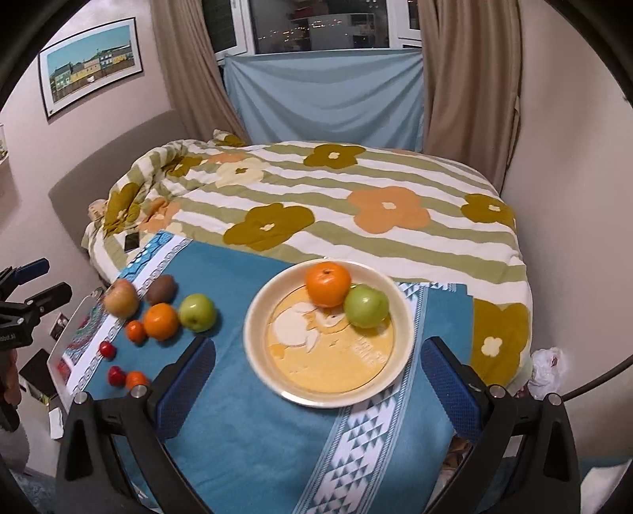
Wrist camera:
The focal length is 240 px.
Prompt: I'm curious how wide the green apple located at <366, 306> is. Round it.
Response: 2 inches

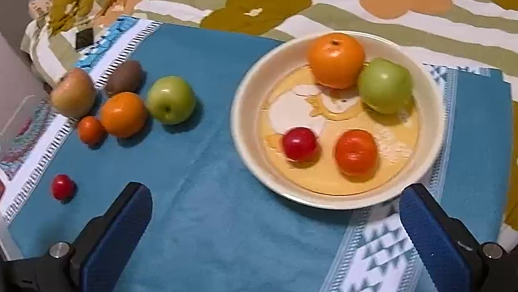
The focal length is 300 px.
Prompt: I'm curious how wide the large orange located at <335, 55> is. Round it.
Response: 2 inches

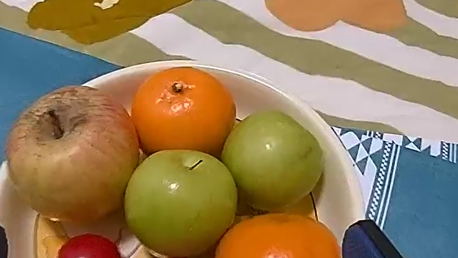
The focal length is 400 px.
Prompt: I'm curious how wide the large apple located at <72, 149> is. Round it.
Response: 3 inches

